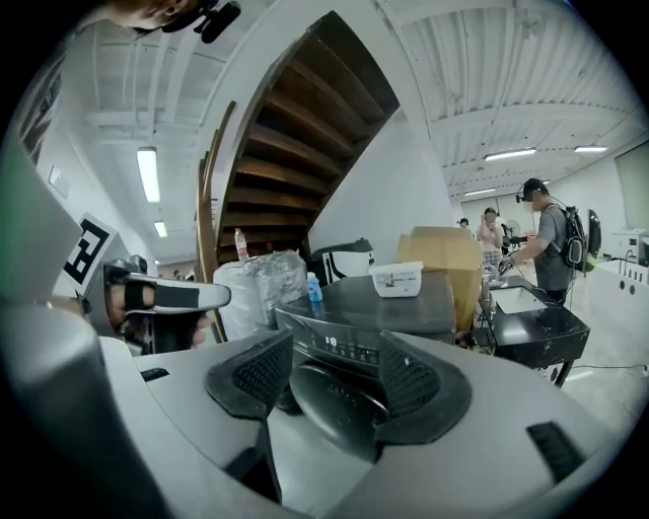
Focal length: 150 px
Input: camera distance: point x=357, y=314 less than point x=400, y=251? Reply YES or NO.
Output: YES
Input: Measured from the camera, is point x=305, y=194 farther than point x=317, y=395? Reply YES or NO.
Output: YES
Input: Out of point x=344, y=220 and point x=452, y=334, which is closer in?
Output: point x=452, y=334
Input: What is the distance between point x=314, y=221 and point x=400, y=251, measured point to point in centimetres? No need to be exact.
Output: approx. 137cm
Input: how far point x=344, y=220 from point x=305, y=194
[centimetres] No need to be exact.
Output: approx. 56cm
Input: What's the camera's distance to point x=314, y=221 in centimetres? No need to be exact.
Output: approx. 207cm
Input: How far off is point x=357, y=314 from point x=317, y=395 in centimetres? No need to be exact.
Output: approx. 30cm
